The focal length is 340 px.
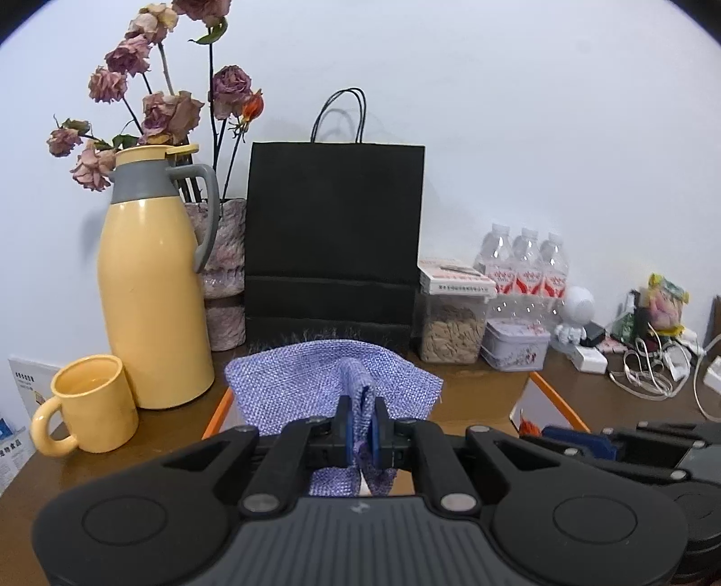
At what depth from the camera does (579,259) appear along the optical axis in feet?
1.918

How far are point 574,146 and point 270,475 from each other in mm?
737

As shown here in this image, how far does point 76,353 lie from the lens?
625 mm

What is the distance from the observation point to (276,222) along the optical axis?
1.483 ft

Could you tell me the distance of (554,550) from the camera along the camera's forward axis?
0.134 ft

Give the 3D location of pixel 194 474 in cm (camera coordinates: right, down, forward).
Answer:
(-3.9, 3.5, 6.5)

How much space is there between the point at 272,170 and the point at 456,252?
34.7cm

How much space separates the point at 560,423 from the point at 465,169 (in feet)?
1.461

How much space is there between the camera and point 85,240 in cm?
53.4

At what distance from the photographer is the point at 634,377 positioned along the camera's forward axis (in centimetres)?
46.1

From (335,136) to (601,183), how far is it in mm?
550

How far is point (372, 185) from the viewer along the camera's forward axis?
0.434 metres

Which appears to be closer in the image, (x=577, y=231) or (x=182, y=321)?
(x=182, y=321)

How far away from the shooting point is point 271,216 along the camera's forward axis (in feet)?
1.473

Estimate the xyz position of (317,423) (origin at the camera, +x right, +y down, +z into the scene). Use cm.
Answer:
(-1.5, 3.2, 10.8)

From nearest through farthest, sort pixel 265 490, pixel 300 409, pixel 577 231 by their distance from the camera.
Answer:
pixel 265 490
pixel 300 409
pixel 577 231

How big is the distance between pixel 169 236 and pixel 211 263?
0.424ft

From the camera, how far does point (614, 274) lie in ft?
1.956

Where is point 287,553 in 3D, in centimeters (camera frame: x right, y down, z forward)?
(-1.2, 3.7, 4.5)

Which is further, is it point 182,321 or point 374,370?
point 182,321

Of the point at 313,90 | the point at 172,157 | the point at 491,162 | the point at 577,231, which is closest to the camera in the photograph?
the point at 172,157

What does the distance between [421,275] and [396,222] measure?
0.270ft

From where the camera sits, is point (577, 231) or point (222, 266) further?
point (577, 231)
